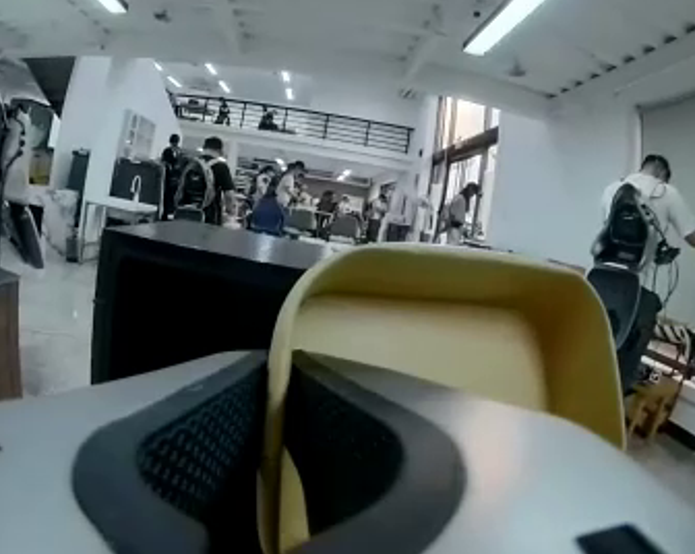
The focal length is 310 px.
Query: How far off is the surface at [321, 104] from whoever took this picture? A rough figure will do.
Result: 189 inches
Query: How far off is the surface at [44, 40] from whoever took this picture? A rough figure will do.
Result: 84 inches
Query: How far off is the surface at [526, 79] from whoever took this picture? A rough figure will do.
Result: 114 inches
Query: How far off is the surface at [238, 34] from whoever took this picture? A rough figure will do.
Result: 97 inches
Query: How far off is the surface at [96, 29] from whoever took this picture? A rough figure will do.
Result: 87 inches
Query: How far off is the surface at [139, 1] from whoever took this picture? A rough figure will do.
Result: 72 inches
